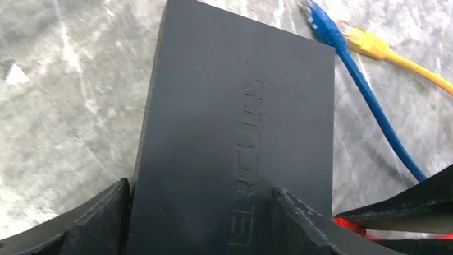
<question>Could you estimate how far the yellow plug located at (x=364, y=43) is from the fingertips of the gripper, in centimeters? Digits only.</question>
<answer>16.3</answer>
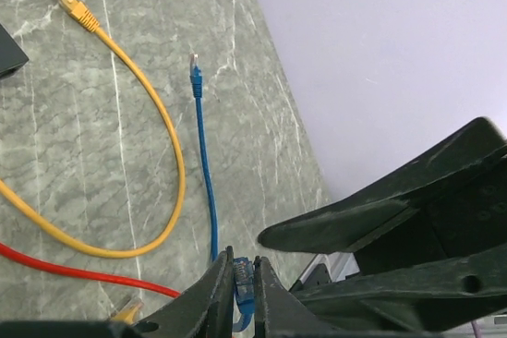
<question>Could you estimate how far the yellow plug located at (x=78, y=11) is from the fingertips of the gripper, in centimeters? Digits only.</question>
<answer>29.4</answer>
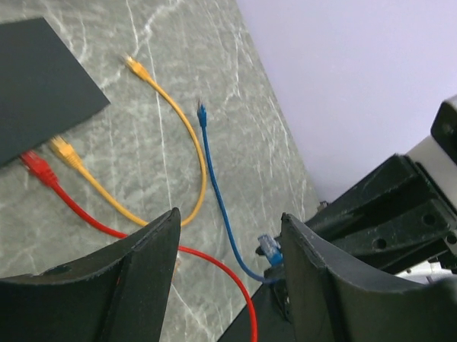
<question>Could you estimate how far the yellow plug located at (x=62, y=148) is from the fingertips of the gripper, in centimeters? Digits only.</question>
<answer>20.8</answer>
